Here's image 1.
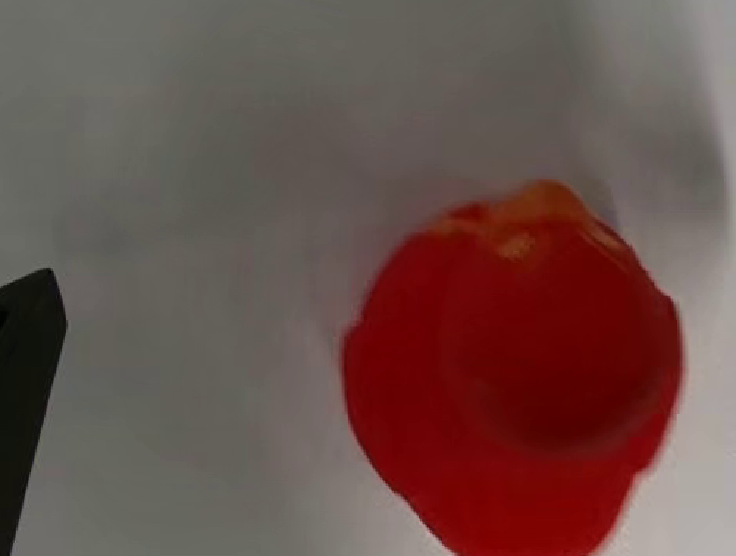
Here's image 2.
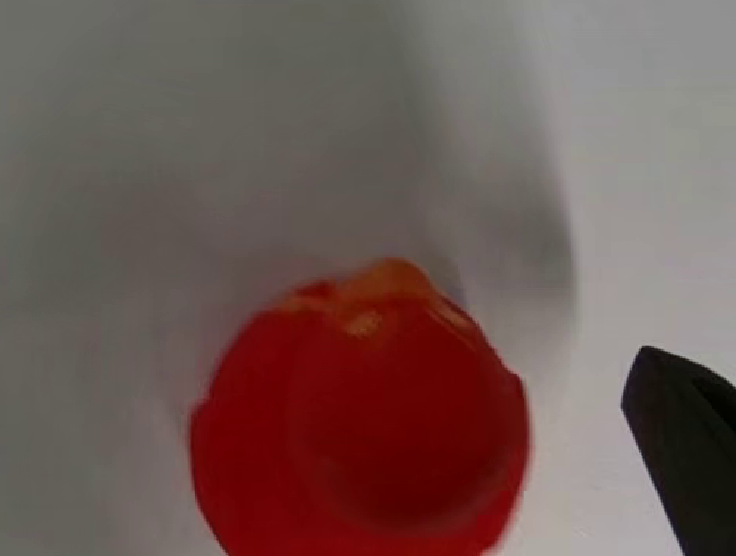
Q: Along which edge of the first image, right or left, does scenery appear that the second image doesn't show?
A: left
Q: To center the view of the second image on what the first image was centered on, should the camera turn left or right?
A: left
